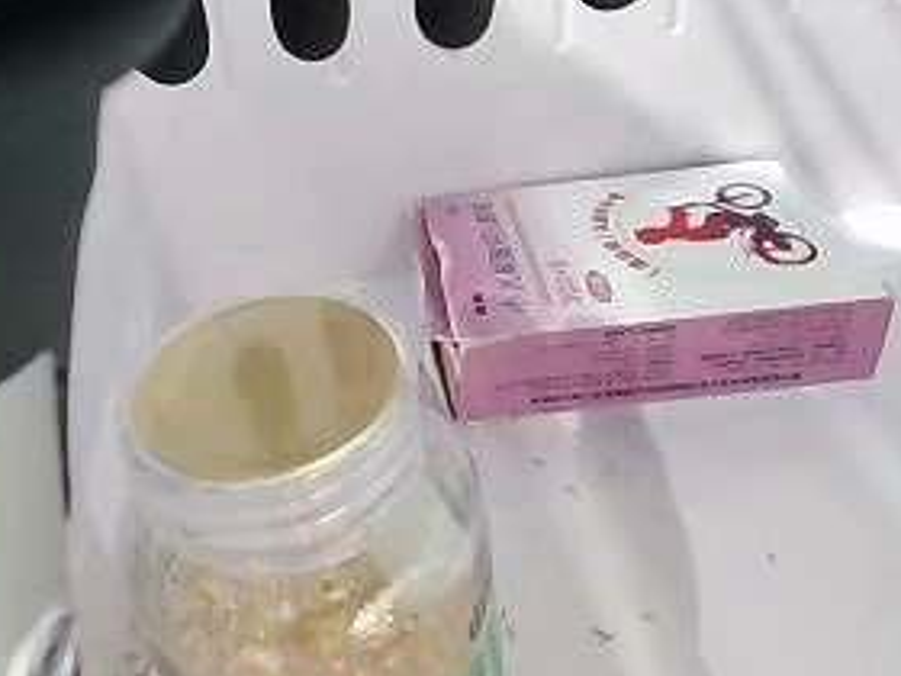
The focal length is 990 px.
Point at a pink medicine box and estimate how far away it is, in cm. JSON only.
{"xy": [670, 284], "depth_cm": 25.1}
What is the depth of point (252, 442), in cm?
12.9
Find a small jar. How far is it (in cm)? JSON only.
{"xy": [313, 606], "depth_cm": 13.1}
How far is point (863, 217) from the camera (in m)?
0.300
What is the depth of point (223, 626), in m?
0.132
